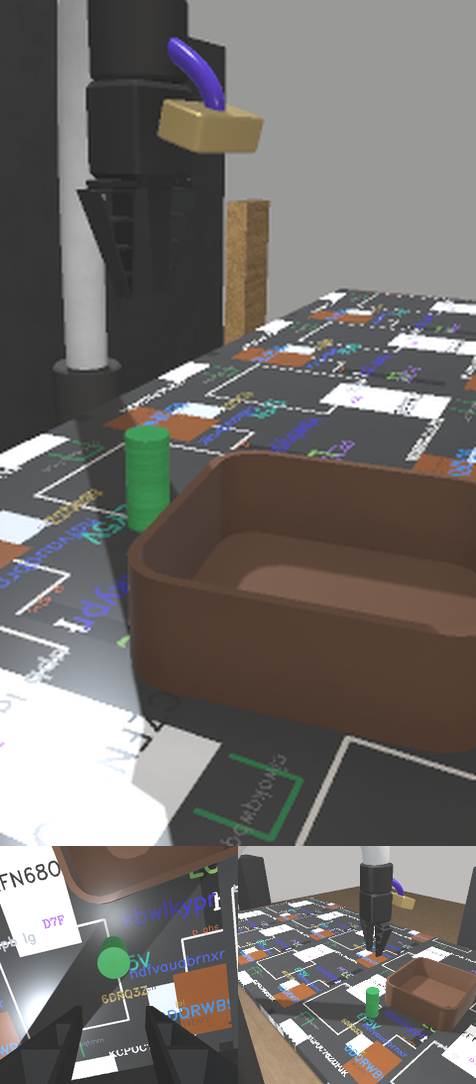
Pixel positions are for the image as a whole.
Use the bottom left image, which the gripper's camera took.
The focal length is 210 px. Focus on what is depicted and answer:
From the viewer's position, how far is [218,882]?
0.911 ft

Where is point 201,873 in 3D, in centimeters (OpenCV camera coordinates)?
(10.6, -11.9, 27.4)

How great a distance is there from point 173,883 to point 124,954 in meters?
0.13

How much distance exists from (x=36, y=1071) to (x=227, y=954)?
0.981 ft

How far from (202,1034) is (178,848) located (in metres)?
0.28

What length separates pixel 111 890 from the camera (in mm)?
273

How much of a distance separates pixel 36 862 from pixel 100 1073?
13.43 inches

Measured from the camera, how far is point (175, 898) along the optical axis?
0.28 m

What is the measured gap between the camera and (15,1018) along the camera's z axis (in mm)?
324

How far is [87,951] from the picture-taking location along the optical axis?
0.976 feet

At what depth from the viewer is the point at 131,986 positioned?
31.4 cm

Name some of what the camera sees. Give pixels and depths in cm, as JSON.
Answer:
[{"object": "cylinder", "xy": [113, 958], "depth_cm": 22.0}]

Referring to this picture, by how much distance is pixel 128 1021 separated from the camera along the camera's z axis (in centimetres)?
33.1

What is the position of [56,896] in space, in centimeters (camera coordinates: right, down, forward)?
(-8.4, -9.1, 27.6)

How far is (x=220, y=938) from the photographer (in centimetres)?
29.8
